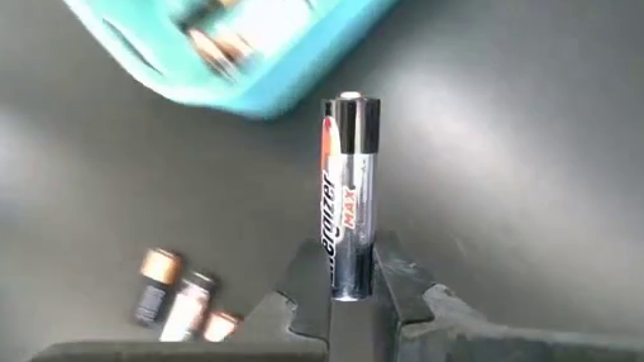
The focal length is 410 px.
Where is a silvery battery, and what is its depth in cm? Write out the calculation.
Position in the image: (351, 133)
Endpoints: (322, 195), (374, 197)
Size in pixels = √((374 - 322)² + (197 - 195)²) = 52 px
Actual size ≈ 1.2 cm
Depth = focal length × actual size / size in pixels = 410 × 1.2 / 52 = 9.5 cm
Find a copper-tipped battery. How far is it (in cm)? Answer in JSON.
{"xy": [162, 265], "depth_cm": 25.5}
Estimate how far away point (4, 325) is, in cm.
29.8
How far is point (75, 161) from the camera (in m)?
0.291
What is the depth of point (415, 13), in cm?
22.8
